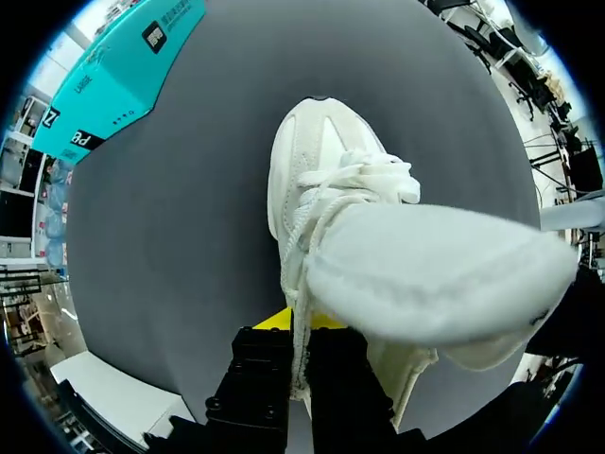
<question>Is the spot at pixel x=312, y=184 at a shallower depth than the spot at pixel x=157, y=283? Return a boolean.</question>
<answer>True</answer>
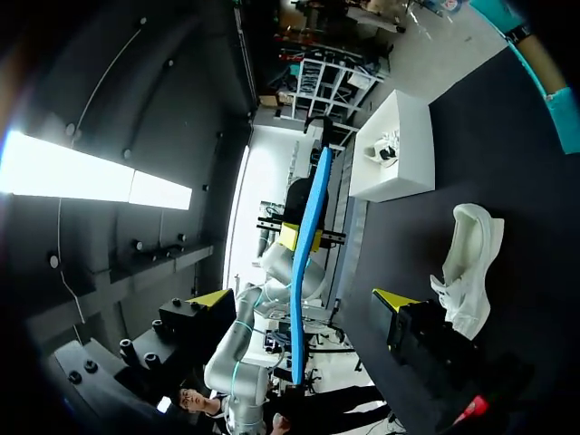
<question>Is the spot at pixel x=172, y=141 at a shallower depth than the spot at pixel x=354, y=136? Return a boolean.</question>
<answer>True</answer>
